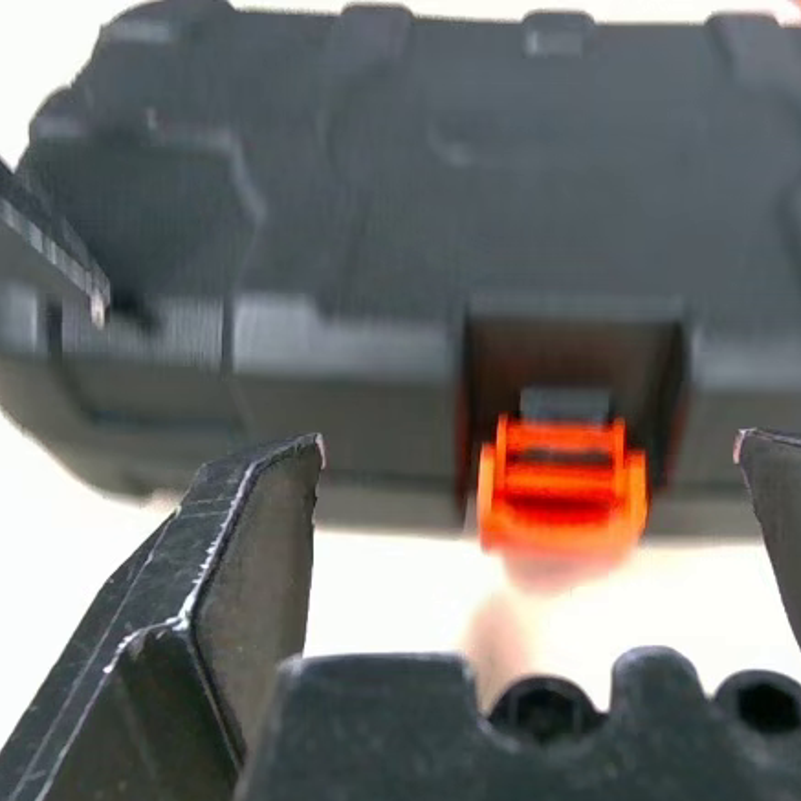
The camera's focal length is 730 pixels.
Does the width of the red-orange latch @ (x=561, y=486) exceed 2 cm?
yes

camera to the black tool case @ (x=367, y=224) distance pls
14.0 cm

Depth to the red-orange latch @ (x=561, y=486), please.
13.8 cm

